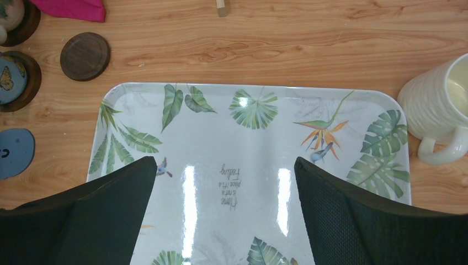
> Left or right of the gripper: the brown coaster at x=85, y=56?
Left!
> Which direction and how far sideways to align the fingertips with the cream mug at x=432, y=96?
Roughly 23.8 centimetres right for the cream mug at x=432, y=96.
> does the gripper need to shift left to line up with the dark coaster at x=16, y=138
yep
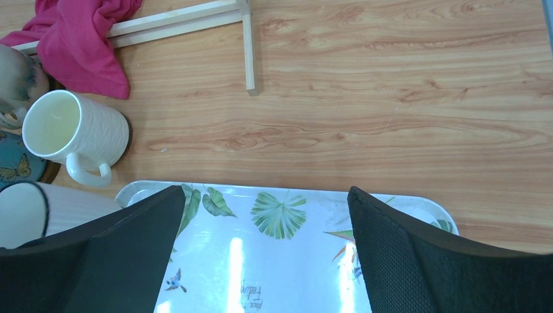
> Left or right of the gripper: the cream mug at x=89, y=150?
Left!
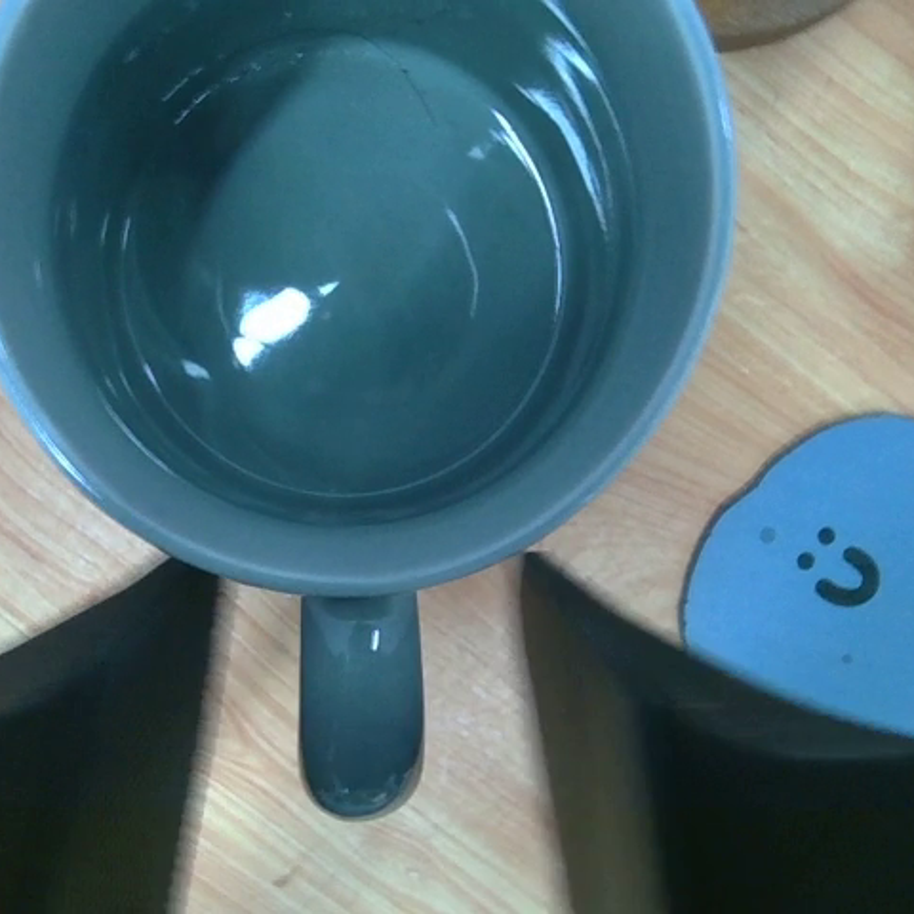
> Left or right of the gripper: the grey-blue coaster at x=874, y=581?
Right!
